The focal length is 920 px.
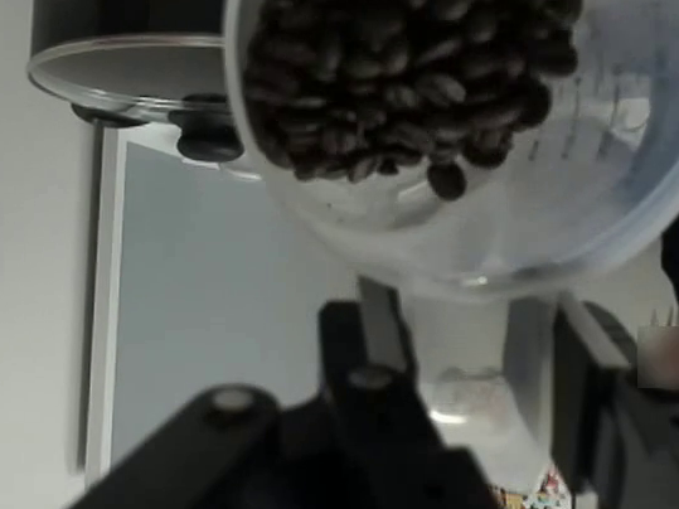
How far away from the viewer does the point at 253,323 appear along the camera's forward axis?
5.726 feet

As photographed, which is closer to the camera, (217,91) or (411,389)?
(411,389)

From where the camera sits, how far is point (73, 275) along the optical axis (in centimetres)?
126.6

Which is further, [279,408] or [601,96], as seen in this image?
[601,96]

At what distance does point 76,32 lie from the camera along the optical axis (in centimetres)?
52.1

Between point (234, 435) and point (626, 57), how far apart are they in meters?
0.10

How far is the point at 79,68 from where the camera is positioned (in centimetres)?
55.4

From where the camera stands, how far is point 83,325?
129.4 cm

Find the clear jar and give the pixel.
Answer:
(659, 120)

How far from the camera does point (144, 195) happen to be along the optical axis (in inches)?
57.01

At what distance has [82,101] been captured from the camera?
63.8 cm

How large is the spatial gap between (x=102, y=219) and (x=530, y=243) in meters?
1.23

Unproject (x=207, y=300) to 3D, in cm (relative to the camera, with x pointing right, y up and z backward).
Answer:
(-23.1, -8.0, -160.0)

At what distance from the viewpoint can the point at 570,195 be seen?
16.9 cm

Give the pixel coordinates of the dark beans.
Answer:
(411, 19)

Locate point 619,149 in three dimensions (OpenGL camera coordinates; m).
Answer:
(0.050, 0.019, -0.167)

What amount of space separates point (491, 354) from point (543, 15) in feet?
0.20

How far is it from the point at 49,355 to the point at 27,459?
136 mm

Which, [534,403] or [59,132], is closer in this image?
[534,403]
